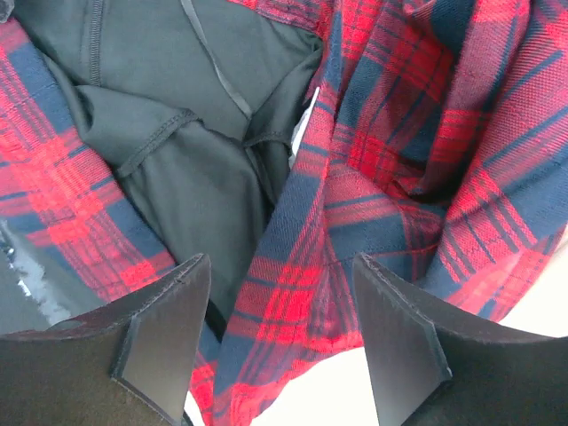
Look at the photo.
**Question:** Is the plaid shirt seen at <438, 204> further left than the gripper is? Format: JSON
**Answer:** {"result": false}

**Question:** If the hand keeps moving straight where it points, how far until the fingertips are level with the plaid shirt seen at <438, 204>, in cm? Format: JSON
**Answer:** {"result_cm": 7.2}

